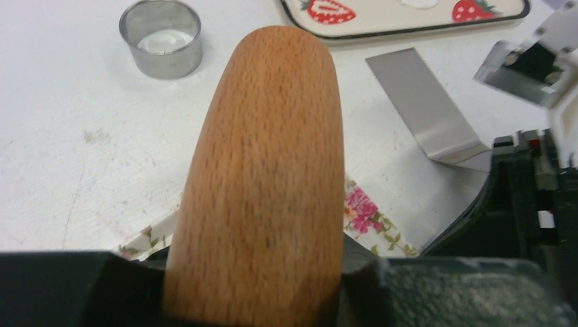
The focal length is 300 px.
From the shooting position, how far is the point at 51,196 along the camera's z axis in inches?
8.80

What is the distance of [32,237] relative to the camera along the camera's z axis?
0.690 ft

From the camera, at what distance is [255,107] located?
6.5 cm

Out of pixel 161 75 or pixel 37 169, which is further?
pixel 161 75

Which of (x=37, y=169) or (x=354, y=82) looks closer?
(x=37, y=169)

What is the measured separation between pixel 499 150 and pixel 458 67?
0.230 metres

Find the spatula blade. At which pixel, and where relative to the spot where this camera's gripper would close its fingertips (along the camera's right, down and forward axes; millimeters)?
(422, 102), offset (153, -88, 172)

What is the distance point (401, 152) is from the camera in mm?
289

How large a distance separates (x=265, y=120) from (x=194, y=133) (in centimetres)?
21.7

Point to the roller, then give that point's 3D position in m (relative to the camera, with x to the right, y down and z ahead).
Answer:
(266,177), at (-0.004, 0.002, 0.056)

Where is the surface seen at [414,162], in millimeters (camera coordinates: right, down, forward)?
(124, -5, 287)

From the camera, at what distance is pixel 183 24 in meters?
0.295

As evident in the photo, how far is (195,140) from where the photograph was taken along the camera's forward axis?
0.261 m

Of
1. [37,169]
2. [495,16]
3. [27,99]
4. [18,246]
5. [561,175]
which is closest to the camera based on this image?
[561,175]

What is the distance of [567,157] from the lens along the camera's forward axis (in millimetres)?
145

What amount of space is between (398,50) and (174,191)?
0.296 m

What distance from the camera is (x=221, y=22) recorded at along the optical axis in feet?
1.062

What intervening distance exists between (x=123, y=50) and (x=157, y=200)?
6.40 inches

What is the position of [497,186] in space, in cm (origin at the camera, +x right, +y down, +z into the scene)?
(12.0, 1.1, 16.7)
